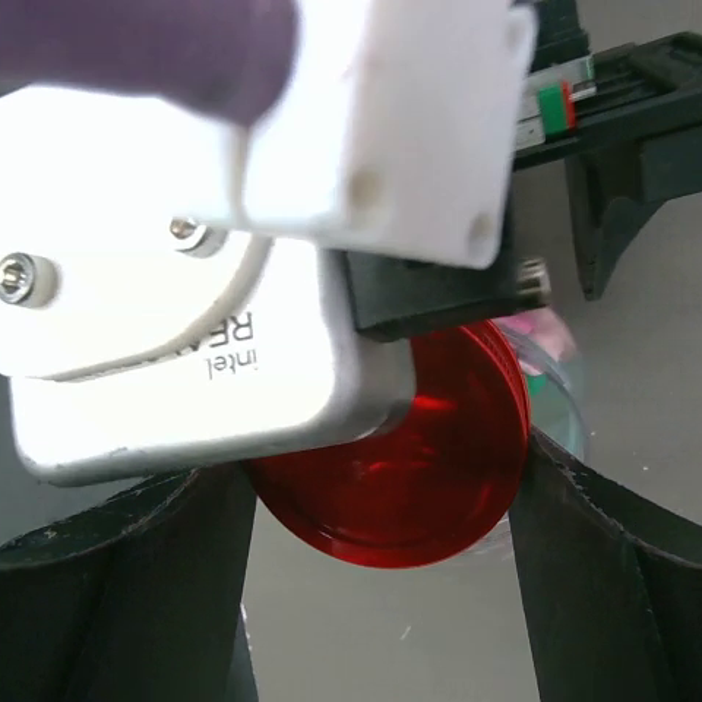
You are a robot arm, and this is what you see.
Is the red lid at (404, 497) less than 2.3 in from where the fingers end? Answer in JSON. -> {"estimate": true}
